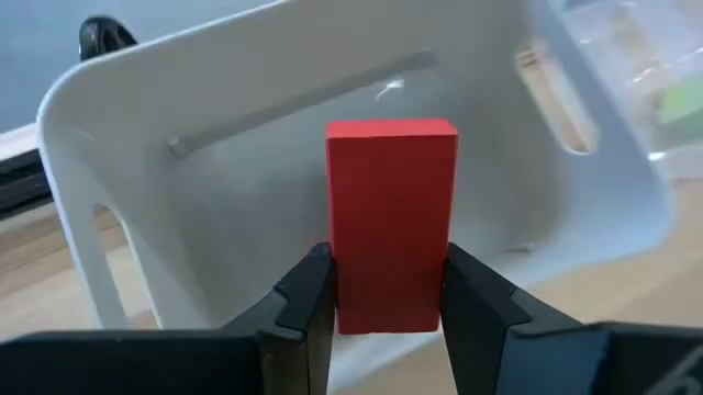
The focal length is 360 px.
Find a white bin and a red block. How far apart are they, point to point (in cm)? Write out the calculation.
White bin: pixel (183, 120), depth ≈ 16.2 cm
Red block: pixel (391, 157), depth ≈ 8.3 cm
Gap across the image ≈ 9.0 cm
Depth gap = 16.2 - 8.3 = 7.9 cm
Straight-line distance = sqrt(gap across the image^2 + depth gap^2) = sqrt(9.0^2 + 7.9^2) = 12.0 cm
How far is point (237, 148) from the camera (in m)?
0.19
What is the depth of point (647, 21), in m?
0.24
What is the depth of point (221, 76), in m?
0.15
